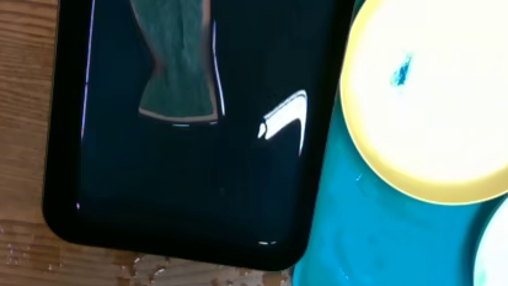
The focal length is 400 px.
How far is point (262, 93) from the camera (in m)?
0.302
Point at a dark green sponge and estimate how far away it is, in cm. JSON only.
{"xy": [176, 51], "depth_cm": 27.0}
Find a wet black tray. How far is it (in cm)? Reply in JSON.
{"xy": [193, 181], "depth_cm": 31.3}
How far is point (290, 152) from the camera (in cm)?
31.2
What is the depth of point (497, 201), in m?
0.332
